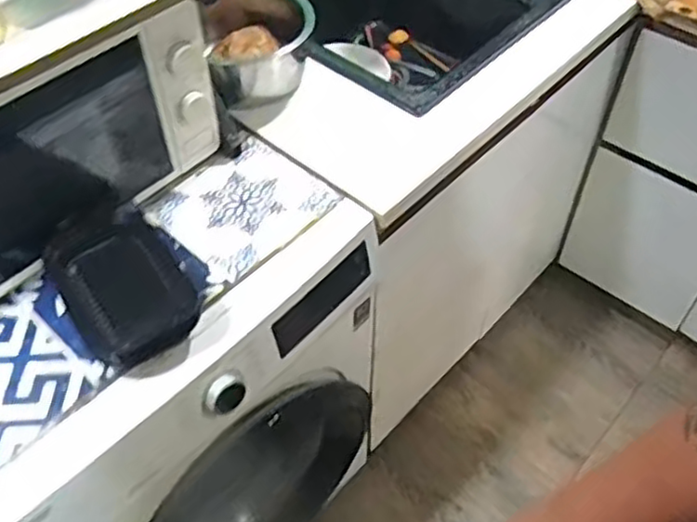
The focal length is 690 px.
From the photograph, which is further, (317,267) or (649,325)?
(649,325)

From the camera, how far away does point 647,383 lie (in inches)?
74.09

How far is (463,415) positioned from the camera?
173.8cm

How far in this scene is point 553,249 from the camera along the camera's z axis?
6.273 feet

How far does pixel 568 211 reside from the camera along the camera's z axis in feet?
6.01

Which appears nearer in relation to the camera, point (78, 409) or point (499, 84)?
point (78, 409)

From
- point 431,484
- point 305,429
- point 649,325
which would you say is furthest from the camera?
point 649,325

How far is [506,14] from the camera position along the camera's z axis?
1.48 meters

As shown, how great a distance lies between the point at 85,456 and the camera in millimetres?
742

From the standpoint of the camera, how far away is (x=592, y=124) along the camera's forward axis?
1.63 meters

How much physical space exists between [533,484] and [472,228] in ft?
2.23

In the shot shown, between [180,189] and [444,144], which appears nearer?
[180,189]

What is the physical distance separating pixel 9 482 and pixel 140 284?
26.2 cm

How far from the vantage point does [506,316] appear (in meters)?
1.87

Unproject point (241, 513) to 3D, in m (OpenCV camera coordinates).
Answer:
(-0.179, 0.421, 1.154)

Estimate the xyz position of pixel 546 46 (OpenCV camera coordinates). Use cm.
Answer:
(47.1, -50.9, 164.3)

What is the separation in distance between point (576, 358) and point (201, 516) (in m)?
1.16

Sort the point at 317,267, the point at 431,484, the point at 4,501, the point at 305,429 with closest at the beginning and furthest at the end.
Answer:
the point at 4,501
the point at 317,267
the point at 305,429
the point at 431,484

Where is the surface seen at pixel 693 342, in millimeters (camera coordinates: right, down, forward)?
(926, 218, 1856)

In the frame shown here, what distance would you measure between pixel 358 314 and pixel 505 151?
86.1 cm

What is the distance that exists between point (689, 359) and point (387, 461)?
87.8 cm

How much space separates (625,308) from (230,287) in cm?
139.0

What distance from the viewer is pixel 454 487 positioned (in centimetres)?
165.3
